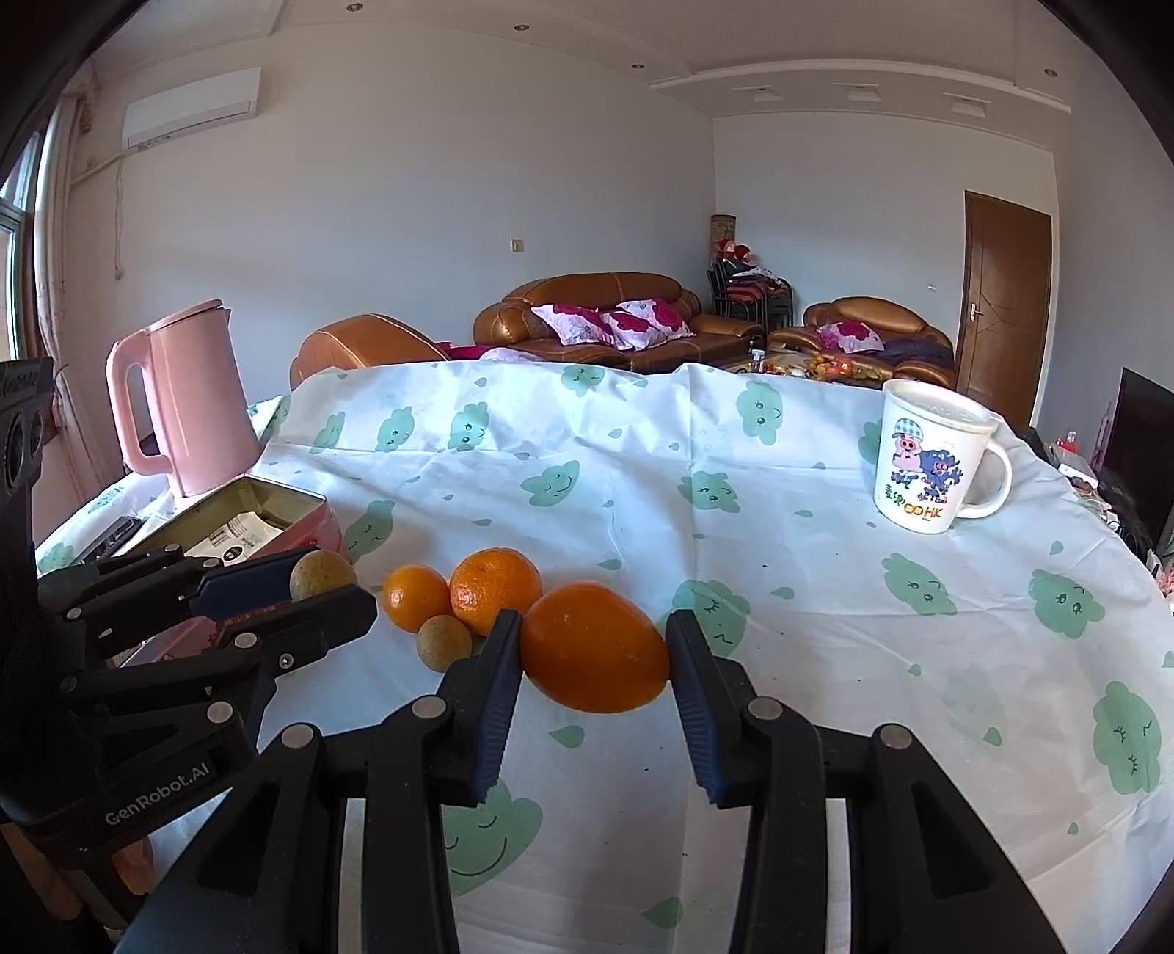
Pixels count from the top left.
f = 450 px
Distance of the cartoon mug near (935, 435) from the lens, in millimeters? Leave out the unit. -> 238
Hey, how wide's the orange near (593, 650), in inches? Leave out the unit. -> 1.6
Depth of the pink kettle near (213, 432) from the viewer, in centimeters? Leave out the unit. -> 37.9
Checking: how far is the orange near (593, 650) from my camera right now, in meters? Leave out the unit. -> 0.105
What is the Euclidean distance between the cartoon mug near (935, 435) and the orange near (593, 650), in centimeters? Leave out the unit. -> 28.1
